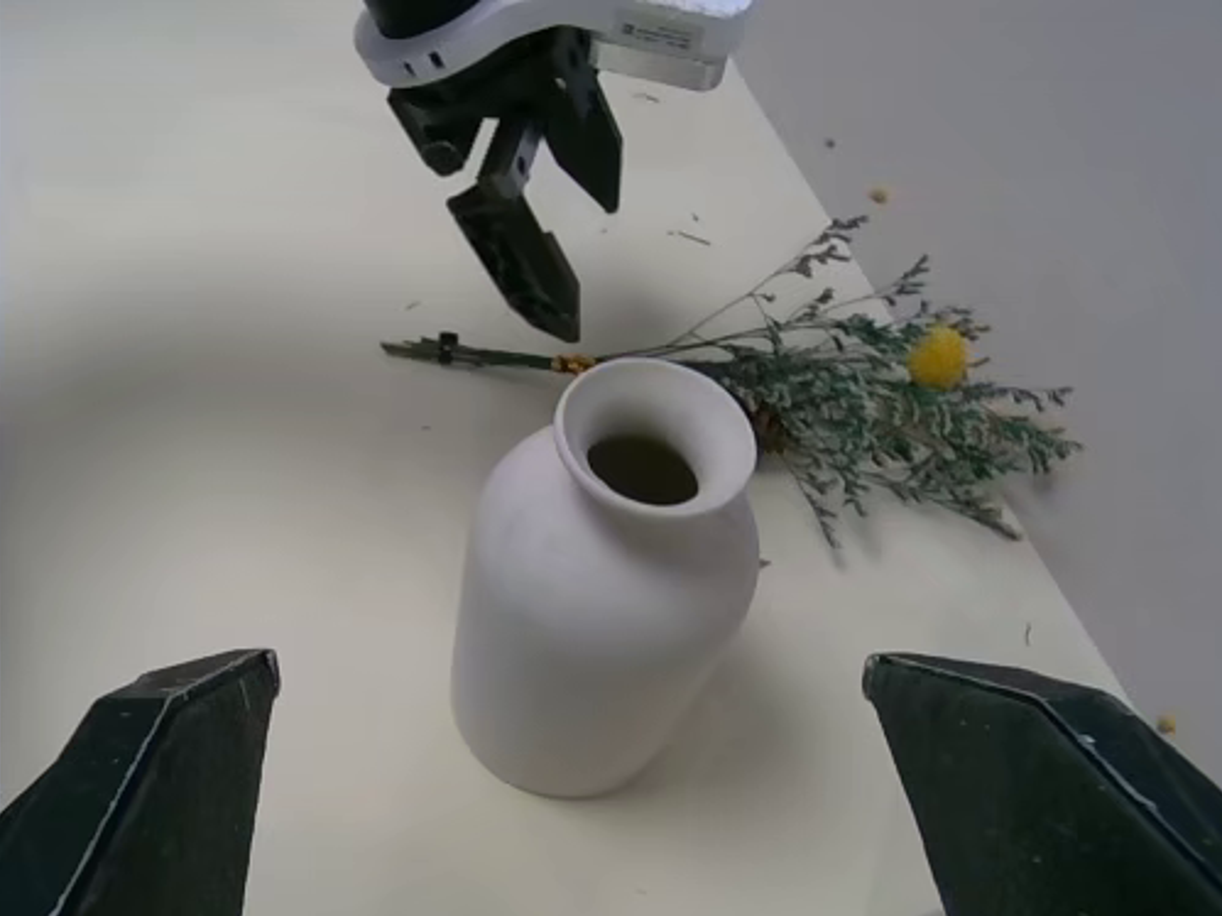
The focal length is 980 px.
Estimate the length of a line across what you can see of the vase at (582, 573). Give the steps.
True size ≈ 7.4 cm
Edges: (468, 551), (749, 607)
Size in the image = √((749 - 468)² + (607 - 551)²) = 287 px
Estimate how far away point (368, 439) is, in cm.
38.3
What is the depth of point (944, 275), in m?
0.45
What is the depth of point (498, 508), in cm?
25.1
